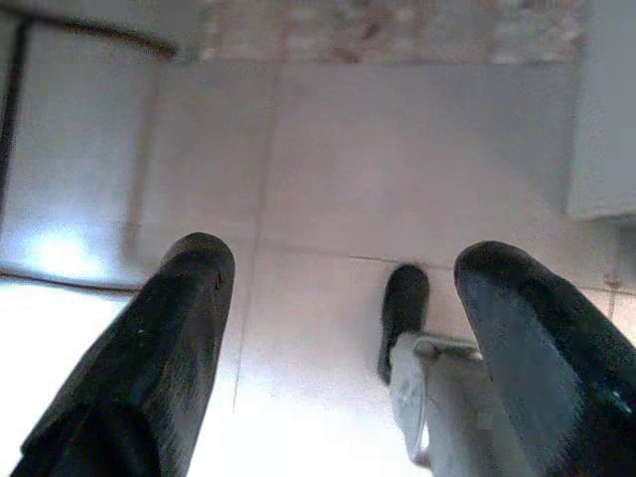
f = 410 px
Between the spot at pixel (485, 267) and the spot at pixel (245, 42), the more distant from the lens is the spot at pixel (245, 42).
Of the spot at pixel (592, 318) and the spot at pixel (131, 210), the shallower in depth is the spot at pixel (592, 318).
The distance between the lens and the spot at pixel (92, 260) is 721 millimeters.
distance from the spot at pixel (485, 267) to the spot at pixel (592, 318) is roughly 28 millimeters
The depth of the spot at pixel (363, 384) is 667 millimeters.
